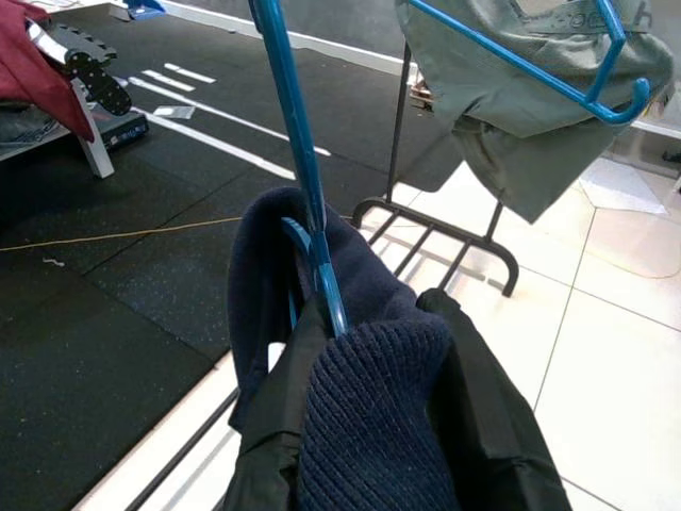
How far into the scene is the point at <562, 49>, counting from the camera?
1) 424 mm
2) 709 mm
1

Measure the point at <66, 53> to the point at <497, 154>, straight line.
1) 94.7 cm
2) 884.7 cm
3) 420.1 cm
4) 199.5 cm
1

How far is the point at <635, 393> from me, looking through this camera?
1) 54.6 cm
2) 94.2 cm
2

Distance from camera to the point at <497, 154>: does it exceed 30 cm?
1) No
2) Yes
2

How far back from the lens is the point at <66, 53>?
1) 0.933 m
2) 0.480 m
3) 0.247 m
1

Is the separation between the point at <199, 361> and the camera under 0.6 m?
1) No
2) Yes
1

